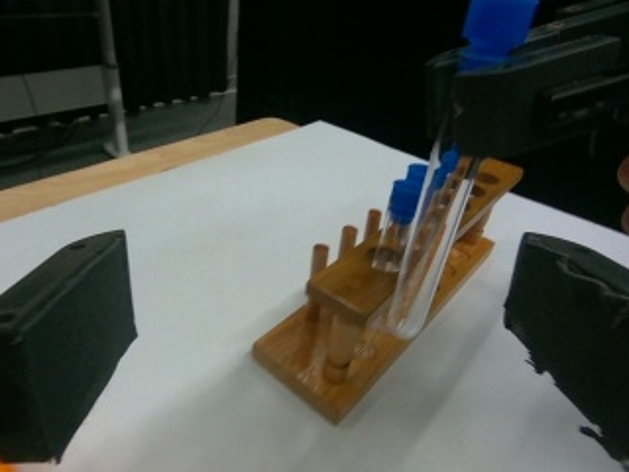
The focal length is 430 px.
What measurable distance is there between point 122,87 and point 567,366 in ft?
7.936

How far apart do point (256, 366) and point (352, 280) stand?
9.7cm

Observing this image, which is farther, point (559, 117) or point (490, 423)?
point (490, 423)

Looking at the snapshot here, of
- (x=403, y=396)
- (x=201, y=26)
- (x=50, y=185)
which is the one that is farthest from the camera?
(x=201, y=26)

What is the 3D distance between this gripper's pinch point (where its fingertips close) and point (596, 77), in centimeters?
8.8

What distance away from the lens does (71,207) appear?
1.253ft

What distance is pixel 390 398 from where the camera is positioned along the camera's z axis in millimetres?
262

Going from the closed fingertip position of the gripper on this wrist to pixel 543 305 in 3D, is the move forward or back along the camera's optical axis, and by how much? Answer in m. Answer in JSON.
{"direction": "back", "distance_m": 0.029}

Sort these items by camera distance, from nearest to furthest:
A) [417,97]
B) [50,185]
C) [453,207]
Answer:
[453,207] < [50,185] < [417,97]

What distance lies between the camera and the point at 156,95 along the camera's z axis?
7.534ft

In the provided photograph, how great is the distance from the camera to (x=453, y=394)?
27.2 cm

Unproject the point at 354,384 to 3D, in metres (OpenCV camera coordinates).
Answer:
(0.022, 0.085, 0.248)

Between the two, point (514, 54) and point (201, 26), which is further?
point (201, 26)

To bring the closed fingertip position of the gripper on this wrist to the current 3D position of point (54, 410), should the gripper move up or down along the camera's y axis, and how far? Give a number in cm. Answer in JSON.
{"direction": "down", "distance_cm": 2.1}

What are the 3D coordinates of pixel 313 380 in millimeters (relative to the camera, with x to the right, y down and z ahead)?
(-1, 83, 246)

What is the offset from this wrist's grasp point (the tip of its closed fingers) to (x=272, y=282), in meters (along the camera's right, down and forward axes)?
(-0.034, 0.029, 0.220)

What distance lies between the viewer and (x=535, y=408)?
10.74 inches

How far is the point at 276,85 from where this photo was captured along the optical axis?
1.374 meters

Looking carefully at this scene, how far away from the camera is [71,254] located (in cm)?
7.8

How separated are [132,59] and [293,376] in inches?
89.86

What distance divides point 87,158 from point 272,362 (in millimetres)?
1844

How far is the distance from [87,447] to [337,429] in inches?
5.20

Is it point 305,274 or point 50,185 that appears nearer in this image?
point 305,274

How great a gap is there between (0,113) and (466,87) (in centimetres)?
179.4

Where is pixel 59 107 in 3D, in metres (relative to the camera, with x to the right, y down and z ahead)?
(-0.985, -0.499, 1.566)

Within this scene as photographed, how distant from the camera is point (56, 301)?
0.065 m

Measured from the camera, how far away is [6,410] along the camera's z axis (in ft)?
0.199
